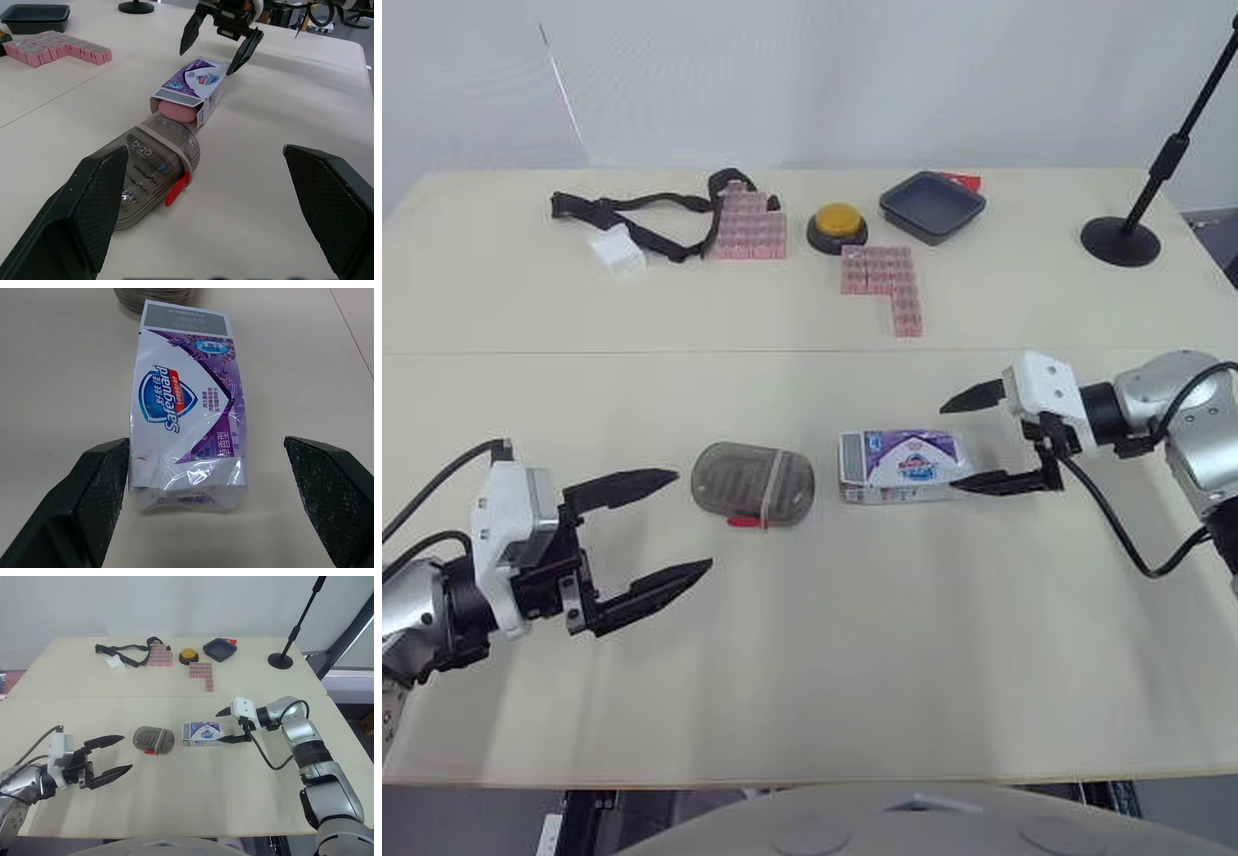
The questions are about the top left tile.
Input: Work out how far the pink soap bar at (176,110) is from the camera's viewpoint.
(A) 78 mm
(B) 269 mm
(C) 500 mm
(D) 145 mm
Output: B
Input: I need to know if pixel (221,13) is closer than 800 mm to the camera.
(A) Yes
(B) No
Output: A
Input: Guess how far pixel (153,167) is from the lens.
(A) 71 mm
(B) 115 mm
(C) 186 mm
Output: C
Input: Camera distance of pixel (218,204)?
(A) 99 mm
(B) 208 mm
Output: B
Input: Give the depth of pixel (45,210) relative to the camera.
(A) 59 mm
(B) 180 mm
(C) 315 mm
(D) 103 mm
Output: A
